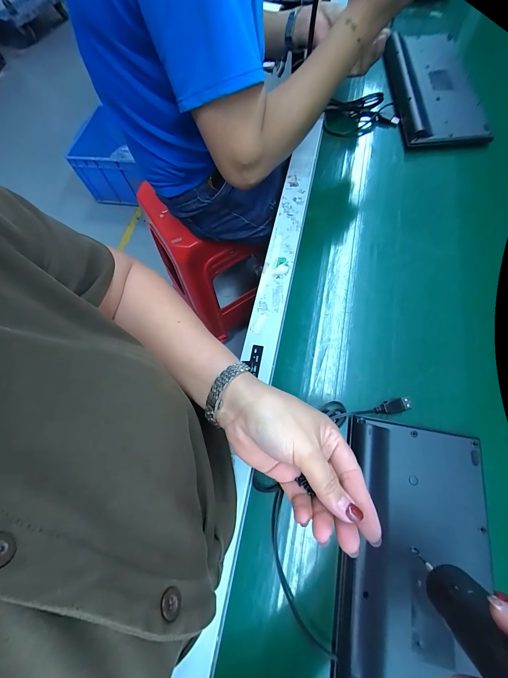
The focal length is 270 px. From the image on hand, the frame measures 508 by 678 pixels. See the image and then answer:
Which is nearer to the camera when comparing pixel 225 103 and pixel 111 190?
pixel 225 103

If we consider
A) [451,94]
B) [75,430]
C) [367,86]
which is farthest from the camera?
[367,86]

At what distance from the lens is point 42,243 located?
0.19 m

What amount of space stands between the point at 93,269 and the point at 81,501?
17.9 cm

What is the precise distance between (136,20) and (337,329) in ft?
1.36

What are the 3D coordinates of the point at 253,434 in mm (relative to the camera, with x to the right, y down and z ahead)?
(-1, 75, 214)

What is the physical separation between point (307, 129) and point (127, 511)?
49.2 cm

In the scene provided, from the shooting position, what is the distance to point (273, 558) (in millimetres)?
263

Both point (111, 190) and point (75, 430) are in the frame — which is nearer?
point (75, 430)

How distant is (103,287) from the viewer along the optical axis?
24.6 cm

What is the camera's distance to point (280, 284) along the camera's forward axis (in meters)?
0.37

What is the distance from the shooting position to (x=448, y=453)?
0.27 metres

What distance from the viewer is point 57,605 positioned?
0.11 meters

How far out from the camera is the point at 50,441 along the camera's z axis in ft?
0.45

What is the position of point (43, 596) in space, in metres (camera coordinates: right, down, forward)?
(-0.082, 0.100, 0.107)

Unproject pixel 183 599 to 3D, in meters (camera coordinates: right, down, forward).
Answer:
(-0.039, 0.143, 0.150)

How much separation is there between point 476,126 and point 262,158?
344 millimetres

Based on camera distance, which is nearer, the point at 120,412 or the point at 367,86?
the point at 120,412

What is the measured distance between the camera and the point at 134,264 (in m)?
0.31

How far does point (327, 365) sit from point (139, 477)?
0.23m

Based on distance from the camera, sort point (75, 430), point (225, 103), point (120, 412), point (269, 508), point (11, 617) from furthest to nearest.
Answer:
point (225, 103) > point (269, 508) > point (120, 412) > point (75, 430) > point (11, 617)

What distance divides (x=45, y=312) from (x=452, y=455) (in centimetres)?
35.8

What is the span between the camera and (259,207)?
0.59 metres
